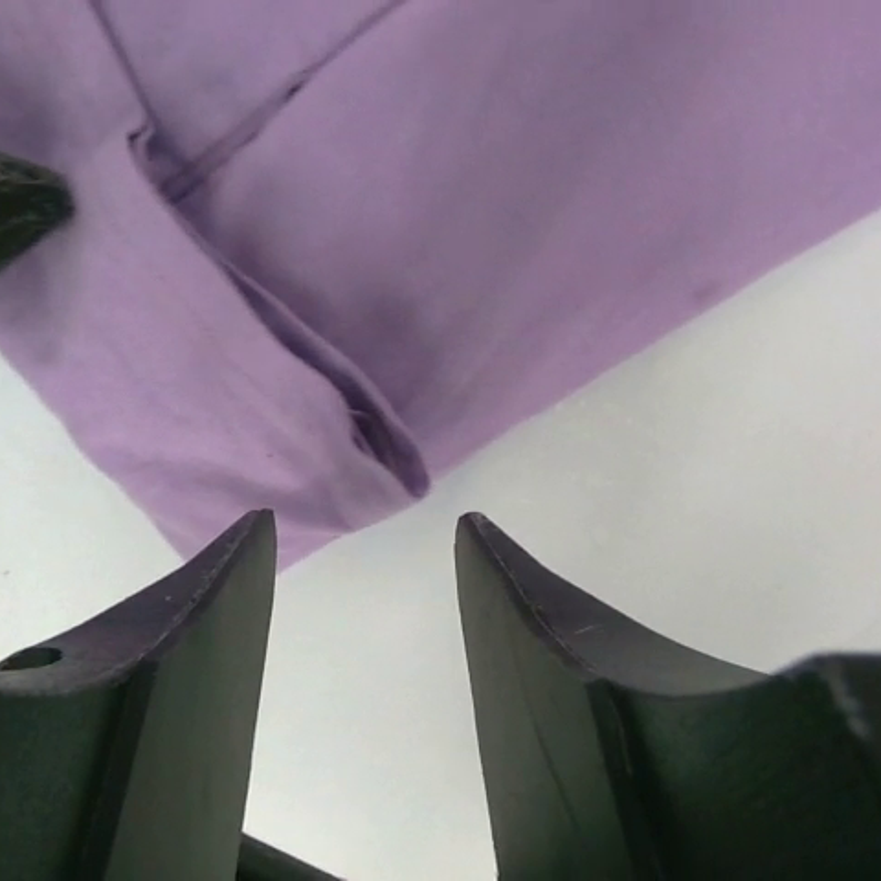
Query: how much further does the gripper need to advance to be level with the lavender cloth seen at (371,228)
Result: 9.1cm
